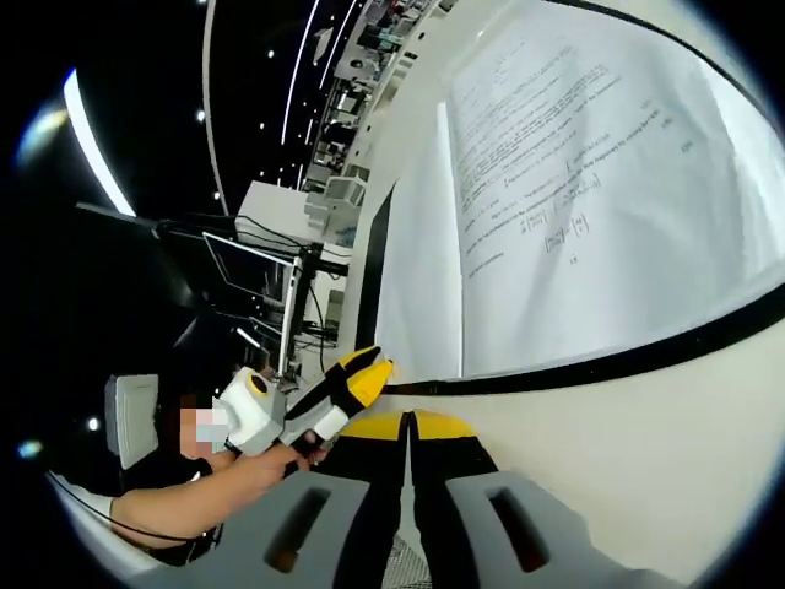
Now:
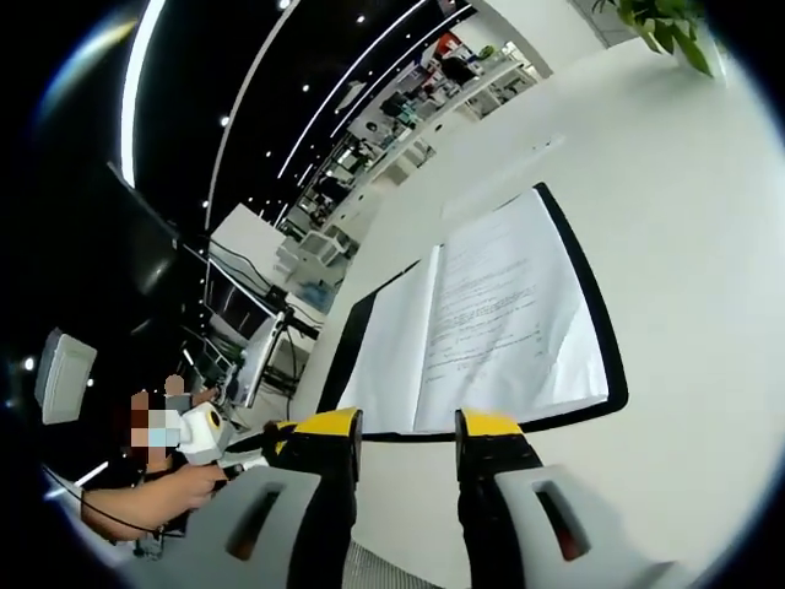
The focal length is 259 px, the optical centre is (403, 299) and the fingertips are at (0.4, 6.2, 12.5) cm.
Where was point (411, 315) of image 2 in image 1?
[428, 185]
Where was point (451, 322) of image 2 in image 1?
[487, 162]
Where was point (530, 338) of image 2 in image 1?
[646, 127]
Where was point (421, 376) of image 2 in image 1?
[460, 267]
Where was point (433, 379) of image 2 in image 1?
[483, 266]
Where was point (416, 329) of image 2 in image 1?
[437, 197]
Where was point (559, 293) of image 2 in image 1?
[654, 51]
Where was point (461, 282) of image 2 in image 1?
[484, 113]
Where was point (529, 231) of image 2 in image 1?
[551, 24]
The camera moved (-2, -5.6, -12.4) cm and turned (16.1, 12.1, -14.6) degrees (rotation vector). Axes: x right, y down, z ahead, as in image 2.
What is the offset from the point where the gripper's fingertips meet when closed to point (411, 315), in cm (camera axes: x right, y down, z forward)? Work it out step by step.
Match in image 1: (428, 185)
Lens distortion: too large to triangulate
Depth ≈ 38.0 cm
Right of the camera = (x - centre x) × depth / focal length = (411 - 403) × 38.0 / 259 = 1.2 cm
Down from the camera = (y - centre y) × depth / focal length = (315 - 299) × 38.0 / 259 = 2.3 cm
From the fingertips = (right, down, depth) - fingertips = (1.2, 2.3, 38.0) - (0.4, 6.2, 12.5) = (0.8, -3.9, 25.5) cm
Between the fingers? no
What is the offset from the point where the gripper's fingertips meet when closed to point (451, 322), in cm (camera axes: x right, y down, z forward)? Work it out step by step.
Match in image 1: (487, 162)
Lens distortion: too large to triangulate
Depth ≈ 29.4 cm
Right of the camera ≈ 5.6 cm
Down from the camera ≈ 2.6 cm
From the fingertips = (right, down, depth) - fingertips = (5.6, 2.6, 29.4) - (0.4, 6.2, 12.5) = (5.2, -3.6, 16.9) cm
Between the fingers? no
